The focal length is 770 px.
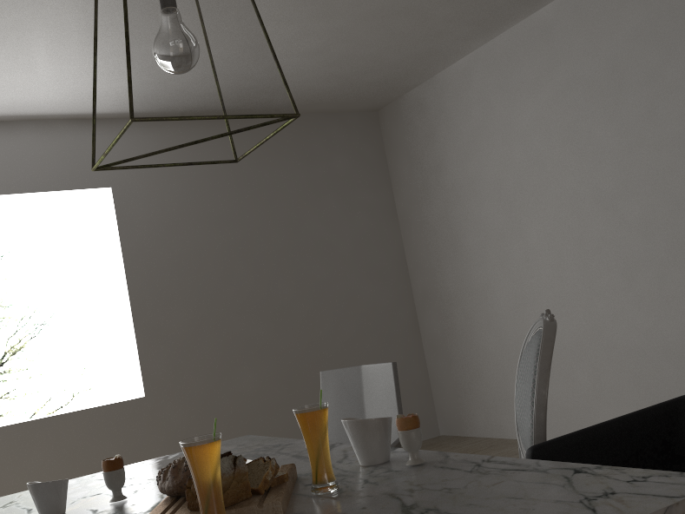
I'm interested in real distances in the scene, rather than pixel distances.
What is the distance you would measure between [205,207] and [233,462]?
11.8ft

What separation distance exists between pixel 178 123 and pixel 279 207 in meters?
0.85

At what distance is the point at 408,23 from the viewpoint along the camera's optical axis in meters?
4.03

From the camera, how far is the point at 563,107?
13.6 ft

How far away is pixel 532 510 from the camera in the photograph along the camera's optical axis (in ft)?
3.57

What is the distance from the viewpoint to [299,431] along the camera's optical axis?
16.1ft

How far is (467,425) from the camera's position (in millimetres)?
5165

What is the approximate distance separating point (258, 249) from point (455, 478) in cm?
372

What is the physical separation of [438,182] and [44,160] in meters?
2.46

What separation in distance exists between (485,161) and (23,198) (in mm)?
2750

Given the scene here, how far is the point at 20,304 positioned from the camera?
4621mm

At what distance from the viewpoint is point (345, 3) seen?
365 cm

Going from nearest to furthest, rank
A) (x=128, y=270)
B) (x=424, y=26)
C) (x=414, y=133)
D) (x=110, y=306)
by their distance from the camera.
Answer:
(x=424, y=26), (x=128, y=270), (x=110, y=306), (x=414, y=133)

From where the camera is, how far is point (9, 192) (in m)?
4.31

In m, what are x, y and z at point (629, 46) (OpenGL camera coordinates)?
(1.39, 1.02, -3.74)

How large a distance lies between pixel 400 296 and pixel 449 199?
2.73 feet

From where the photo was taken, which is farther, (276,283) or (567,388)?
(276,283)

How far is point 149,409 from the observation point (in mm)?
4487

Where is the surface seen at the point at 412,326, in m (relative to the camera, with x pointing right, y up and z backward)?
(0.50, -0.49, -5.48)

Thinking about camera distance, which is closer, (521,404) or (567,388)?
(521,404)

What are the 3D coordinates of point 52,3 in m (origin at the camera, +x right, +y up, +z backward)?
(-1.17, 1.03, -3.10)

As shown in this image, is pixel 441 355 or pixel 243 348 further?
pixel 441 355

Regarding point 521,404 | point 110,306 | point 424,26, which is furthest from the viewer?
point 110,306
